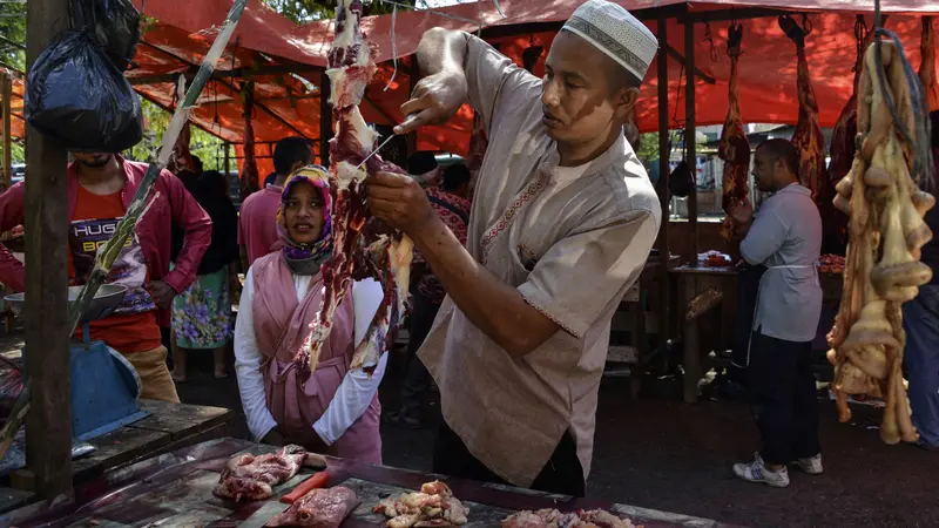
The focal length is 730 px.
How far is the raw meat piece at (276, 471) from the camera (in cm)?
223.2
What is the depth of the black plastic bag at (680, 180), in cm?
682.8
